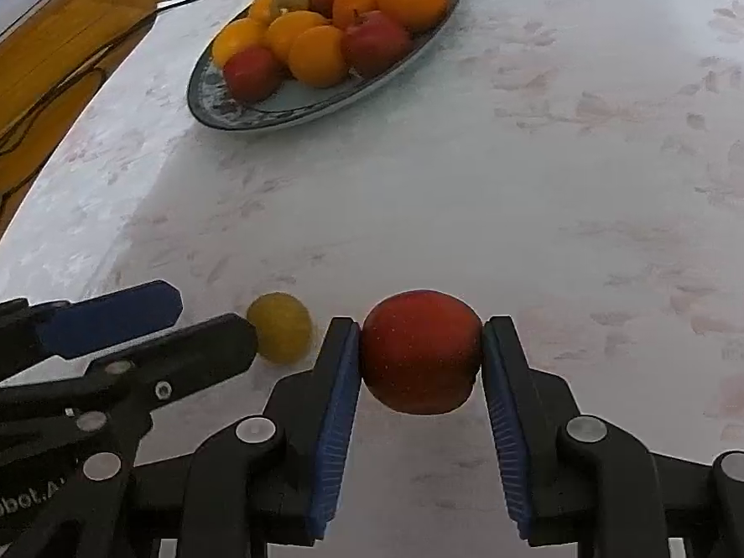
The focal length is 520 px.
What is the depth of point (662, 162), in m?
0.177
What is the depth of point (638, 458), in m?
0.069
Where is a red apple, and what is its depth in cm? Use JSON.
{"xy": [421, 338], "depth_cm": 11.3}
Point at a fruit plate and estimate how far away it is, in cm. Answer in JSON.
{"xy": [211, 88], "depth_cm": 29.2}
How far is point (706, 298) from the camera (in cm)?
14.1
